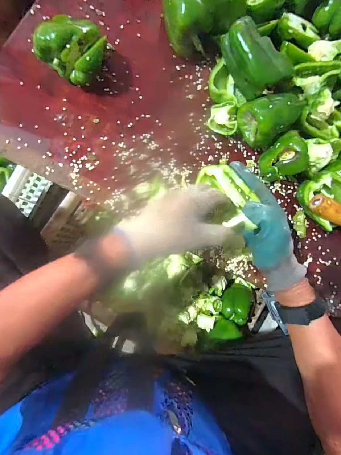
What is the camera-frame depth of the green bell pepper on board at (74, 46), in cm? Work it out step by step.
Edge pixels: (32, 48), (107, 48)
Real size across the view ≈ 12.1 cm
Size in pixels = 107 - 32 = 75 px
Focal length ≈ 240 px
Depth = focal length · real size / size in pixels = 240 · 12.1 / 75 = 38.7 cm
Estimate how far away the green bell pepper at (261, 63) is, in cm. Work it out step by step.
Edge pixels: (236, 21), (274, 85)
Real size across the view ≈ 12.6 cm
Size in pixels = √((274 - 236)² + (85 - 21)²) = 74 px
Depth = focal length · real size / size in pixels = 240 · 12.6 / 74 = 40.9 cm
